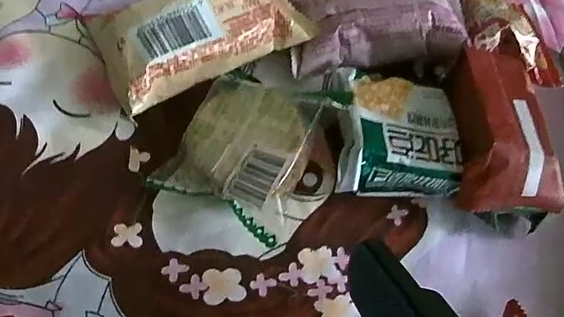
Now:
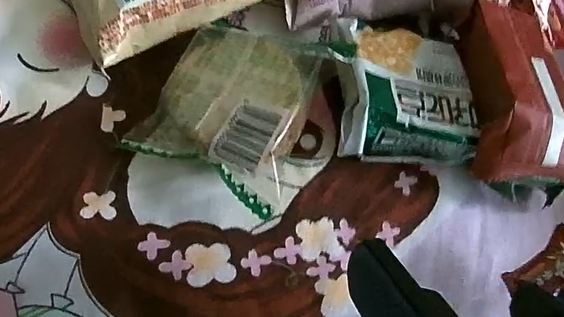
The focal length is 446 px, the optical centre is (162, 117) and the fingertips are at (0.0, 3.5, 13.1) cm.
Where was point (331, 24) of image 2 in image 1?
[332, 73]
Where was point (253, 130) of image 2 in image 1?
[261, 172]
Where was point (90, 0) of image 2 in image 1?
[119, 54]
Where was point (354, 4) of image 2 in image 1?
[353, 54]
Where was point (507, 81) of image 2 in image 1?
[487, 122]
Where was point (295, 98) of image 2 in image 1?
[297, 143]
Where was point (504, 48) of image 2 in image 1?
[486, 92]
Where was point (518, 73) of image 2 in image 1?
[498, 115]
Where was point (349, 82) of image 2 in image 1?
[347, 126]
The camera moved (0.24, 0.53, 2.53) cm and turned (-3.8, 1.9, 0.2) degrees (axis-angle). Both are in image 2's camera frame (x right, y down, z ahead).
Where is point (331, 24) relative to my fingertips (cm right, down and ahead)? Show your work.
Match in image 1: (332, 73)
Lens distortion: too large to triangulate
Depth by eye ≈ 18.2 cm
Right of the camera ≈ 7.3 cm
Down from the camera ≈ -4.0 cm
Offset = (right, down, depth) - fingertips = (7.3, -4.0, 18.2) - (0.0, 3.5, 13.1) = (7.3, -7.5, 5.1) cm
Would closing now pinch that exact spot? no
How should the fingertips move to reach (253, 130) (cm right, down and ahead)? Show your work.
Match in image 1: (261, 172)
Lens distortion: small
Without the rotation = (261, 172) rotated by (3.8, -1.9, -0.2) degrees = (245, 142)
Parallax in y = 142 - 130 = 12 px
Pixels from centre = 142 - 117 = 25 px
Depth = (focal length × move down - pixels from centre × move ahead) / parallax = (446 × 0.53 - 25 × 2.53) / 12 = (236.38 - 63.25) / 12 = 173.13 / 12 = 14.4 cm
Right of the camera = (x - centre x) × depth / focal length = (253 - 162) × 14.4 / 446 = 2.9 cm
Down from the camera = (y - centre y) × depth / focal length = (130 - 117) × 14.4 / 446 = 0.4 cm
Offset = (right, down, depth) - fingertips = (2.9, 0.4, 14.4) - (0.0, 3.5, 13.1) = (2.9, -3.1, 1.3) cm
Would closing now pinch that exact spot? no
